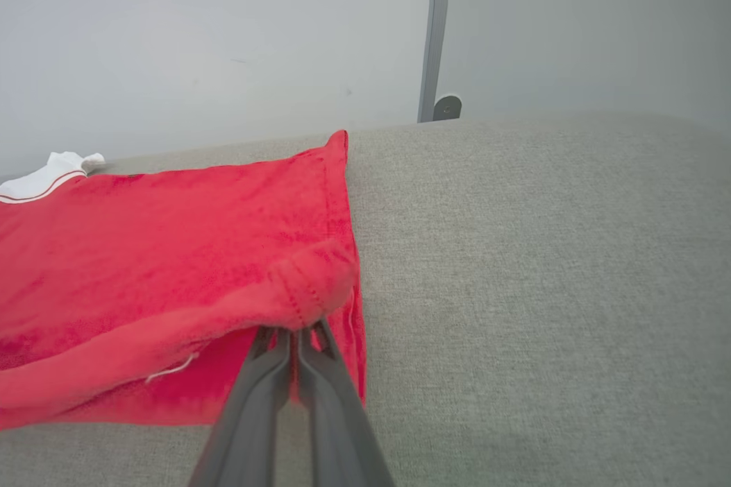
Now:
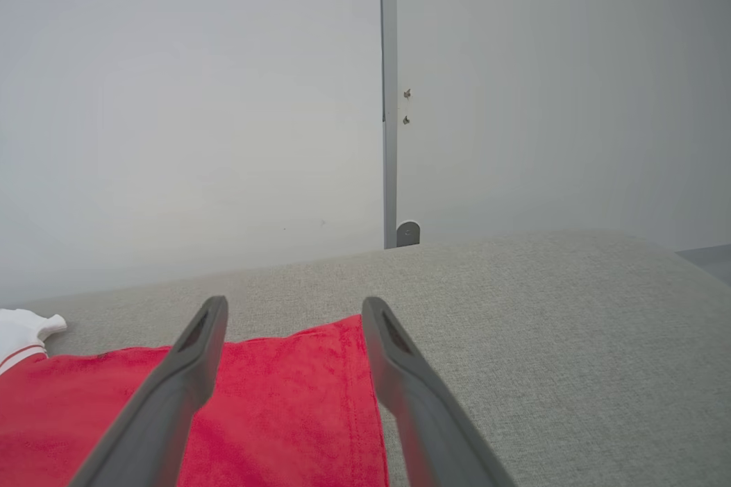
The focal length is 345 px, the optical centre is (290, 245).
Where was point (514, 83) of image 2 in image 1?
out of view
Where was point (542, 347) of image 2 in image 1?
[560, 235]
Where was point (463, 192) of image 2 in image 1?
[519, 60]
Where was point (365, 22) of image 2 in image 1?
out of view
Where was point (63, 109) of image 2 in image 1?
out of view
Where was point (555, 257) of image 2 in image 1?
[604, 140]
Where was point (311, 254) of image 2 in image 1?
[334, 128]
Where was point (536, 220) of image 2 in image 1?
[596, 102]
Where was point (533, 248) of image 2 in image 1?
[582, 129]
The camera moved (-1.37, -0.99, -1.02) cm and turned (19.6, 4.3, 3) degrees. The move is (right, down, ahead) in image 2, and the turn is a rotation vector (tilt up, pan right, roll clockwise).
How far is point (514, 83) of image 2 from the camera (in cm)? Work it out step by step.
In image 1: out of view, so can't triangulate
Depth: about 50.0 cm
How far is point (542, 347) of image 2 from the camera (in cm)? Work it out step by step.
In image 1: (560, 235)
Lens distortion: small
With the camera's turn undone = (560, 235) rotated by (-19.6, -4.3, -3) degrees = (533, 340)
Shift in x = 533 - 542 = -9 px, too small to triangulate
Depth: about 24.5 cm
